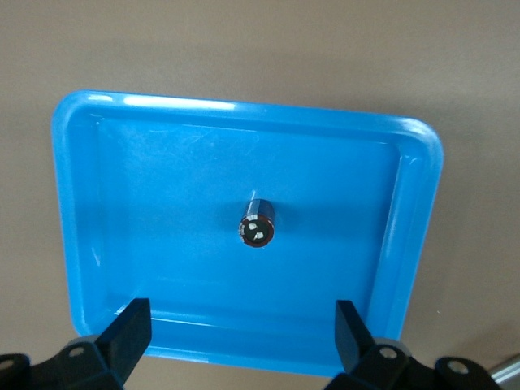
hand lined up w/ the capacitor at [257, 225] to within 2 inches? Write 1 for yes and 0 for no.
1

tcp to the capacitor at [257, 225] along the approach axis, how far
(Unit: inches) Round it. Just the number.
4

